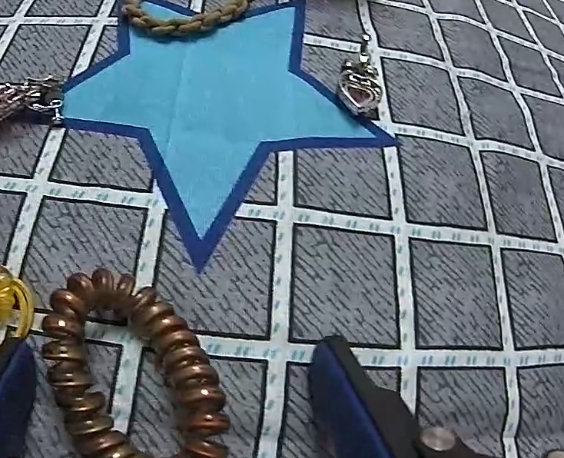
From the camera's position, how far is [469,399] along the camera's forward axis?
0.130 metres

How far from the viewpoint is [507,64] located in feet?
0.710

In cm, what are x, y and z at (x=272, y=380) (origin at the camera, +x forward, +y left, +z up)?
(12.3, 0.1, -4.0)

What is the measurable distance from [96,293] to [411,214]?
104mm

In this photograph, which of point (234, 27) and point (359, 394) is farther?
point (234, 27)

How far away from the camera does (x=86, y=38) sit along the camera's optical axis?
6.64 inches

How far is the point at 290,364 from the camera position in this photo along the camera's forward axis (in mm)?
126

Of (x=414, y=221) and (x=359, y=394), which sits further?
(x=414, y=221)

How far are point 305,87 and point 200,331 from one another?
0.101 metres

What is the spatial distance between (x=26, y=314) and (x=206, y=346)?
0.165 ft

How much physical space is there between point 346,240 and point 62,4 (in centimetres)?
15.8

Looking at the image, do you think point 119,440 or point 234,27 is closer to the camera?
point 119,440

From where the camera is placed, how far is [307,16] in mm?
199

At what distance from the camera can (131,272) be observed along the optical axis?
0.129 meters

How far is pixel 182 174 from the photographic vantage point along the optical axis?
147mm

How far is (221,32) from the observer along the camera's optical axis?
18.3cm

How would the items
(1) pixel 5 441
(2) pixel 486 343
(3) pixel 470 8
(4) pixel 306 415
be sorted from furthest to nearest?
(3) pixel 470 8 → (2) pixel 486 343 → (4) pixel 306 415 → (1) pixel 5 441

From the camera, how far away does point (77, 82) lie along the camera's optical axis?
15.7 centimetres

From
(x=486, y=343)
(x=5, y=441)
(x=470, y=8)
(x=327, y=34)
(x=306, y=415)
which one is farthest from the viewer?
(x=470, y=8)

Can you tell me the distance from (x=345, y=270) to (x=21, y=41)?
0.509ft

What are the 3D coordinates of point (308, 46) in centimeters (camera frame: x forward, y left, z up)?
(18.8, -1.4, 7.5)

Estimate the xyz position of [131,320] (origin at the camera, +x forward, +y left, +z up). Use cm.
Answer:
(11.9, 3.9, -2.5)

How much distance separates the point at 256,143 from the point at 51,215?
2.82 inches
